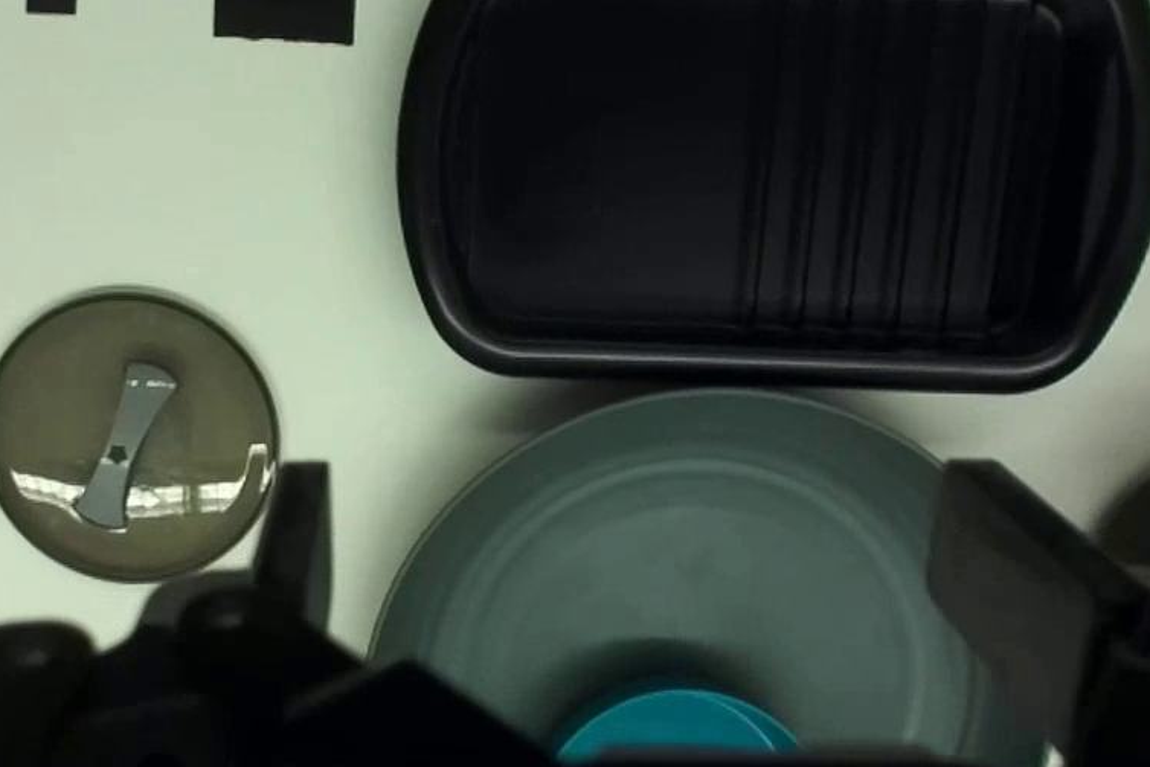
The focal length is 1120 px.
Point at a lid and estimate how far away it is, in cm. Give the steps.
Pixel: (131, 418)
Edges: (129, 292), (129, 580)
Size in pixels = 580 − 292 = 288 px
Real size ≈ 11.2 cm
Depth = focal length × real size ÷ size in pixels = 1120 × 11.2 ÷ 288 = 43.6 cm
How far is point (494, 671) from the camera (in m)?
0.436
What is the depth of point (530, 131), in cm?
39.6
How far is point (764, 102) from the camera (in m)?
0.395
